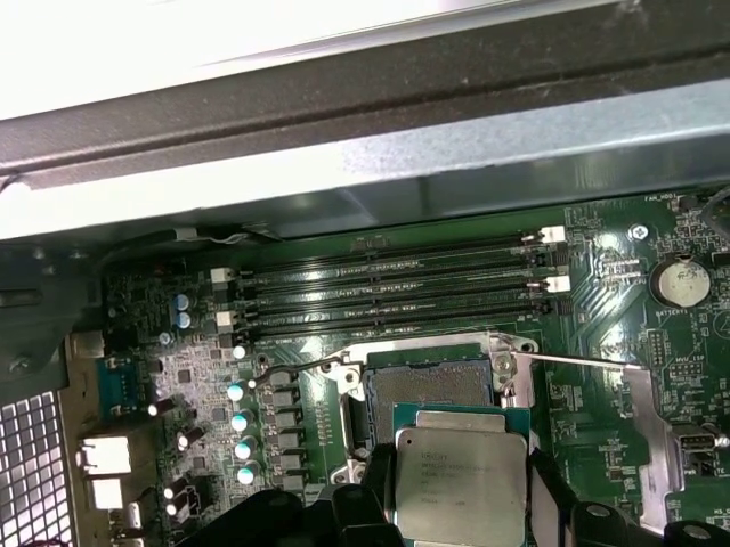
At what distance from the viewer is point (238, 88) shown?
65 mm

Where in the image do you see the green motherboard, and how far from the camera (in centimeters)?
[639,296], 19.7 centimeters

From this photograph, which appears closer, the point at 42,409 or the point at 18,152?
the point at 18,152

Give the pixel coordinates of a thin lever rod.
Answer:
[582,362]

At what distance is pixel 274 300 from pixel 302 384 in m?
0.044

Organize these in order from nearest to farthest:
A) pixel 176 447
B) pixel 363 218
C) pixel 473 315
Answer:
pixel 363 218
pixel 473 315
pixel 176 447

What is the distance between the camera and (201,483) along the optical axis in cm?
22.9

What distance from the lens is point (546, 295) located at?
0.198 meters

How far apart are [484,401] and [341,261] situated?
0.092m

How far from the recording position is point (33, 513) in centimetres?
18.5

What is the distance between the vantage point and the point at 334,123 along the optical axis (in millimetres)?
64

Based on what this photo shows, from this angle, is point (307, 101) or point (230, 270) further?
point (230, 270)

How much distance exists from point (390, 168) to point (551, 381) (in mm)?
174

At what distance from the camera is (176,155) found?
0.068 meters

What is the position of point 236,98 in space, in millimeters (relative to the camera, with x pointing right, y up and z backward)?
(-18, 26, -65)

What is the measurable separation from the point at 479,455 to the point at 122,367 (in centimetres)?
18.4

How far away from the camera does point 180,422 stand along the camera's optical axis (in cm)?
23.2

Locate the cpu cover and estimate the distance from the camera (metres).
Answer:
(650, 438), 0.198 metres

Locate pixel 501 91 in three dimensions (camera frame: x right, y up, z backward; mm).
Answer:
(19, 26, -61)

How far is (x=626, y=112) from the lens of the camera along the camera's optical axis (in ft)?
0.192
